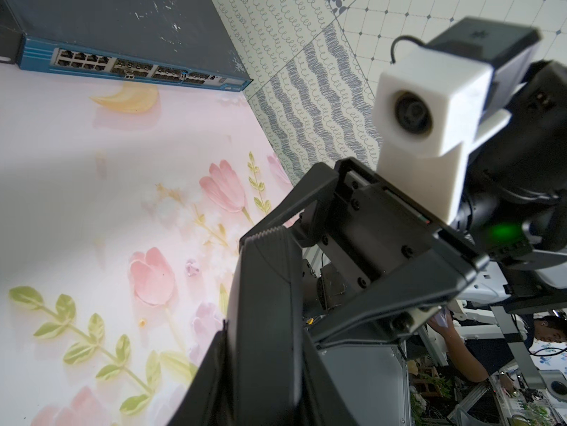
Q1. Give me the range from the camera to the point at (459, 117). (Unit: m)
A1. about 0.099 metres

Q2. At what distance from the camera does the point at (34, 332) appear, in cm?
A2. about 18.3 centimetres

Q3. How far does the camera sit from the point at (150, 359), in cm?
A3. about 25.0 centimetres

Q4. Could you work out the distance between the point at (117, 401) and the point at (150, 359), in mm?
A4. about 42 millimetres

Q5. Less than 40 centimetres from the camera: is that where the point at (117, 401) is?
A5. yes

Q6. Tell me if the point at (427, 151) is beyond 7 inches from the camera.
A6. no

